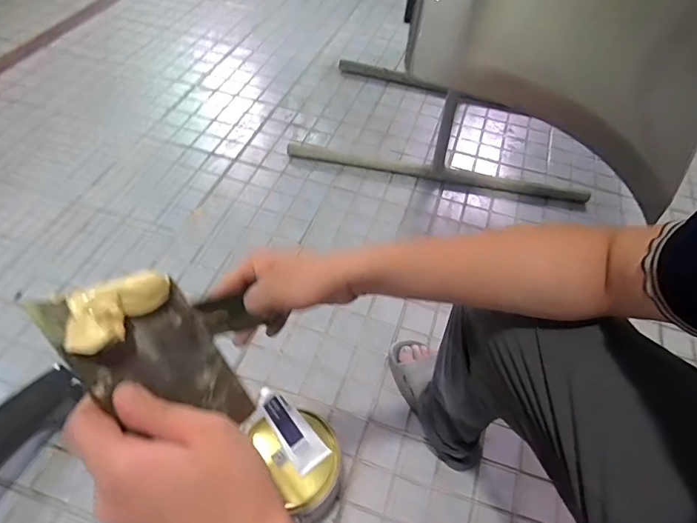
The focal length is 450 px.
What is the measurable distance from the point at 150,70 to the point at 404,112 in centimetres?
99.1

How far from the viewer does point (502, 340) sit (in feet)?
1.516

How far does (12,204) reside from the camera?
132.0 cm

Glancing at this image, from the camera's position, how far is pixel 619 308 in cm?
40.9

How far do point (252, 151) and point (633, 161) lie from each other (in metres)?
1.168

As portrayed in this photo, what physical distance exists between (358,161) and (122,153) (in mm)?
740

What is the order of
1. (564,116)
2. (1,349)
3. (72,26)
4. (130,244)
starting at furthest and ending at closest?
(72,26), (130,244), (1,349), (564,116)

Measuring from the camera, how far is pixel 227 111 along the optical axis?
1.634m

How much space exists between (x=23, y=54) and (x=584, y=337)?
2.123 metres

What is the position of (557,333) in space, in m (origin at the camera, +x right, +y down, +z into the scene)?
(0.211, 0.073, 0.440)

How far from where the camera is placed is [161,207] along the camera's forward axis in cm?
130.0

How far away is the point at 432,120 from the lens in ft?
5.442

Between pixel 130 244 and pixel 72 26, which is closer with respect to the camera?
pixel 130 244

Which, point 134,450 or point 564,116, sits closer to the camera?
point 134,450

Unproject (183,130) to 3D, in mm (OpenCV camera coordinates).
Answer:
(-550, -438, 1539)

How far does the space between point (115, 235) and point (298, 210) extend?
48.4 cm

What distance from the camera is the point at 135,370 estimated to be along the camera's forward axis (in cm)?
28.6

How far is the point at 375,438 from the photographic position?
2.977ft

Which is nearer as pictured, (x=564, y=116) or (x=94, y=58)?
(x=564, y=116)

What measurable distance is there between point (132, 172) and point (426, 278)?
124.8cm

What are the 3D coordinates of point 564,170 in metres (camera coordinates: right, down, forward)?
(0.726, -0.306, 1.463)

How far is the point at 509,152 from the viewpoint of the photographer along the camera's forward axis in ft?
5.285

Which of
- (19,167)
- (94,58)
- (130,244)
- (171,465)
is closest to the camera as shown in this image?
(171,465)
